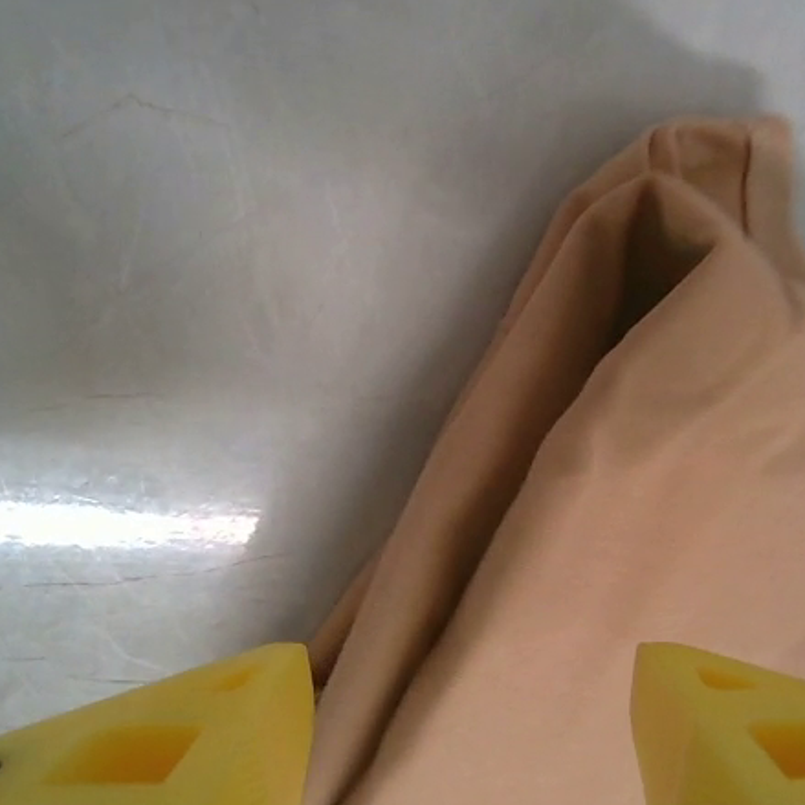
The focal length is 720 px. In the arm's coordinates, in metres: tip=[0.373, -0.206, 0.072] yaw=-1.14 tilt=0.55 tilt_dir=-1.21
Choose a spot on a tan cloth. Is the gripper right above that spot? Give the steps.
Tan cloth: pixel (690, 452)
Where the gripper would land: (320, 486)
Error right in the picture: about 0.058 m
Error up in the picture: about 0.006 m
Picture right, in the arm's axes = (cos(yaw), sin(yaw)) = (cos(-1.14), sin(-1.14)) = (0.418, -0.909)
Picture up, in the arm's axes = (-sin(yaw), cos(yaw)) = (0.909, 0.418)
Move = error right * picture right + error up * picture up = 0.058 * (0.418, -0.909) + 0.006 * (0.909, 0.418) = (0.030, -0.050) m
Goal = tip + move = (0.373, -0.206) + (0.030, -0.050) = (0.403, -0.256) m
Length of the move = sqrt(0.030^2 + (-0.050)^2) = 0.058 m
Lined up (within 0.02 m)? 0.058 >= 0.02, so no
